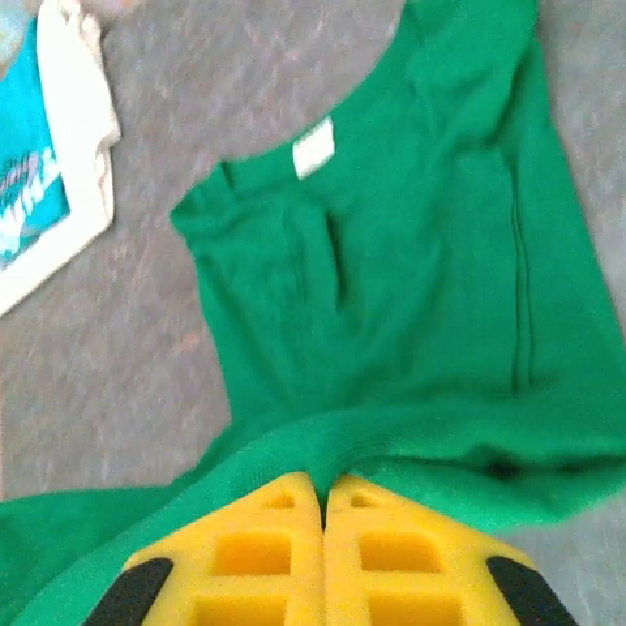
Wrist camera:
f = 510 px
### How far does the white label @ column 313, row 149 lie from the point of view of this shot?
approx. 304 millimetres

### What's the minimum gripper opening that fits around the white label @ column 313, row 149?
approx. 30 millimetres

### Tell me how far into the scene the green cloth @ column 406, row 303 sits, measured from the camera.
approx. 252 millimetres

